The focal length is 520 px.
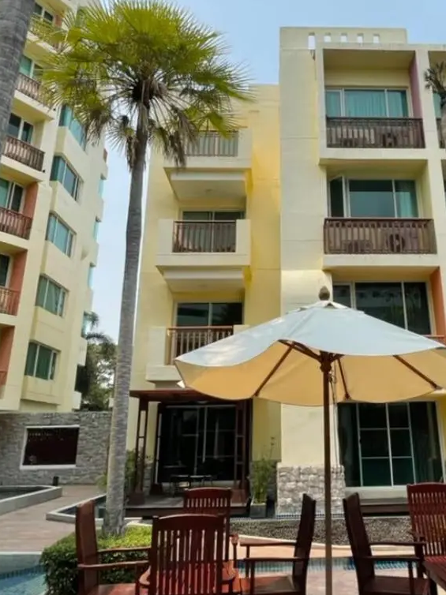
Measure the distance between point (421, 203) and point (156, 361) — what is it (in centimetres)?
890

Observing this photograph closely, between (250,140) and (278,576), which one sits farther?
(250,140)

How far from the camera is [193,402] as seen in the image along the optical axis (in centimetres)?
1584

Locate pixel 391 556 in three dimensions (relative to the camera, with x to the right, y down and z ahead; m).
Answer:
(1.81, 2.69, 5.54)

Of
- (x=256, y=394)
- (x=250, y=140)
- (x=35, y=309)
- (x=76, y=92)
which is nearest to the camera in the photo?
(x=256, y=394)

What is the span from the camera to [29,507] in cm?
1705

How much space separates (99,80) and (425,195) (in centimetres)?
968

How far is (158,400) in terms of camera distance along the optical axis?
50.2ft

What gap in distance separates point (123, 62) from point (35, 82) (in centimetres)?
1445

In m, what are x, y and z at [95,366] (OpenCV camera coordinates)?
(-9.26, 4.90, 41.77)

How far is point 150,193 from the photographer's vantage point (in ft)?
57.8

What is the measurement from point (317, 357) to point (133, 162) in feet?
19.4

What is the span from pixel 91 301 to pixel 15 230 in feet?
35.3

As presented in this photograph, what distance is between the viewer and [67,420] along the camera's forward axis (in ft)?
73.5

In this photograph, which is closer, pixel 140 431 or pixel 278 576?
pixel 278 576

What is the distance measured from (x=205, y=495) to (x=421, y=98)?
13.3 m

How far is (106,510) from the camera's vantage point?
8.00 m

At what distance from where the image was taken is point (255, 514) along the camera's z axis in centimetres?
1254

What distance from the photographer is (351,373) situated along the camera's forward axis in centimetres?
558

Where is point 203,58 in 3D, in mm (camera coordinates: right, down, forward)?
(-310, -4268, 9003)

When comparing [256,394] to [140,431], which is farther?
[140,431]

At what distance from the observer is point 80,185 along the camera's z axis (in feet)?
85.3

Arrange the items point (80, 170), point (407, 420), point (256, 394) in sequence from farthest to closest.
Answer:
point (80, 170) > point (407, 420) > point (256, 394)
